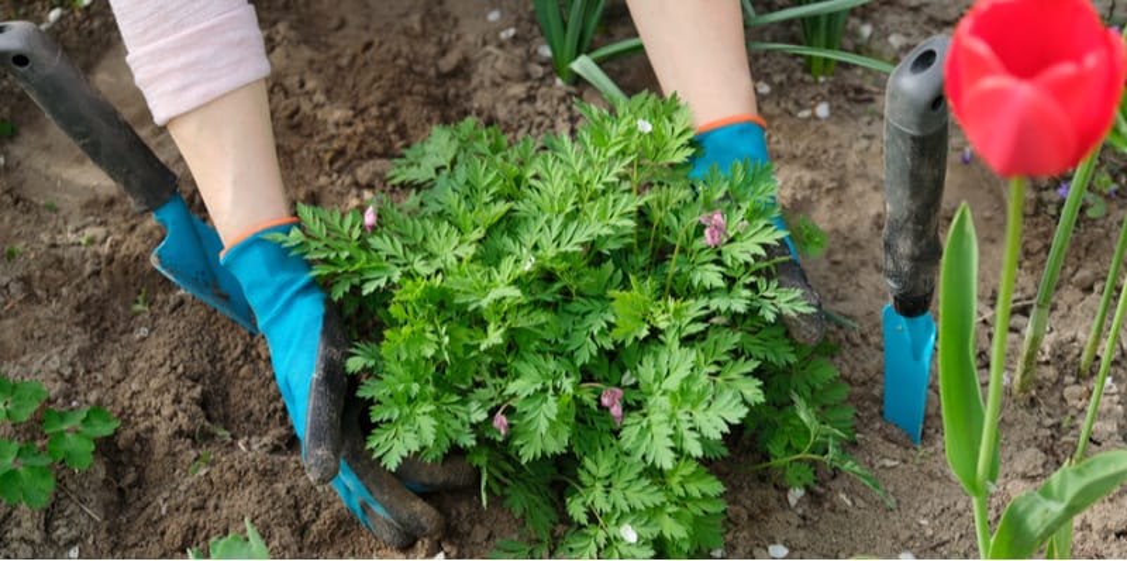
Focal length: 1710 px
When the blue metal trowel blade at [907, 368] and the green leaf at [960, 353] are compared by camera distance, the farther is the blue metal trowel blade.
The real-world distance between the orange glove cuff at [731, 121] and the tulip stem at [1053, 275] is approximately 0.254 m.
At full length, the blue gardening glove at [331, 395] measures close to 0.246 m.
